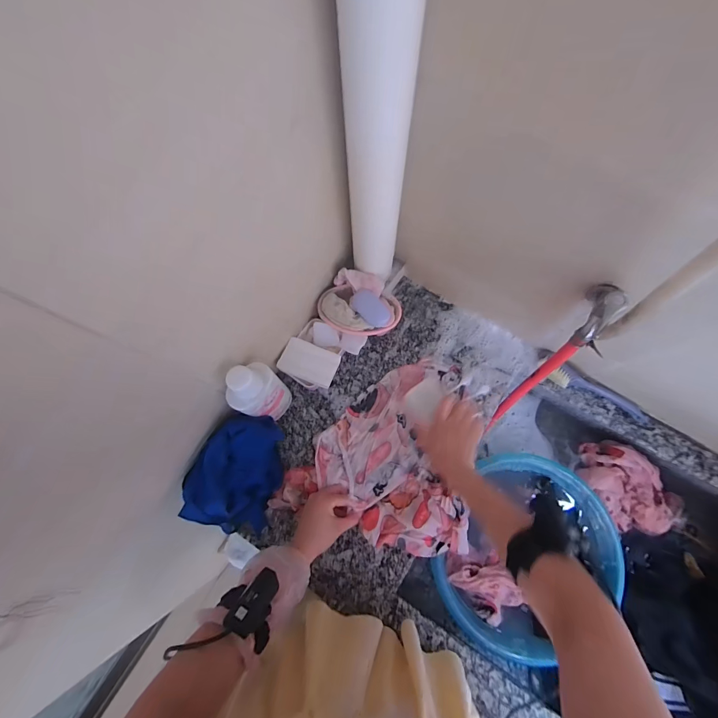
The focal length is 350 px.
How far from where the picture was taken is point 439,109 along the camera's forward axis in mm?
428

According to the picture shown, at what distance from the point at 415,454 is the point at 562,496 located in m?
0.322

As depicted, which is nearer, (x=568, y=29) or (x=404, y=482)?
(x=568, y=29)

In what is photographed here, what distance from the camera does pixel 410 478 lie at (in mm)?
639

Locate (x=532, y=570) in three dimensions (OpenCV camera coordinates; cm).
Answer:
(20.2, 24.6, 40.8)

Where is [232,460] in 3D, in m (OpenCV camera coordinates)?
(-0.201, 0.160, 0.556)

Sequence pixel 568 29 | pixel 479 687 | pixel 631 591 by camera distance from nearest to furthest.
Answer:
pixel 568 29, pixel 479 687, pixel 631 591

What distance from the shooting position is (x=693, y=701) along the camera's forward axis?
0.585m

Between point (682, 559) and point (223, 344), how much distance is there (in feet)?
3.197

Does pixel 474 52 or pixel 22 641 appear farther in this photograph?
pixel 22 641

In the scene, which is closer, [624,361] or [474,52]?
[474,52]

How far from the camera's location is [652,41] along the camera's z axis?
312 mm

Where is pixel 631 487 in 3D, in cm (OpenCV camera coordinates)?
(56.2, 26.6, 72.5)

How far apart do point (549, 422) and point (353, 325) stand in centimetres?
53.4

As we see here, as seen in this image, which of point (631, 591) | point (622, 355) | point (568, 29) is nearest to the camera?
point (568, 29)

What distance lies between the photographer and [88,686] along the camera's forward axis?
1054 mm

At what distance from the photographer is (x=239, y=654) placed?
40.8cm

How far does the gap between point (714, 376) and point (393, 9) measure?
96.4cm

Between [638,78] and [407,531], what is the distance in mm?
649

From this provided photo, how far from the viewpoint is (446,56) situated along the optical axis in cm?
38.7

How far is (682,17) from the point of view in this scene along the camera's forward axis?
0.296 m

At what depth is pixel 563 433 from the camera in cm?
81.8

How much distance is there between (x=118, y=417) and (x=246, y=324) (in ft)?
0.659
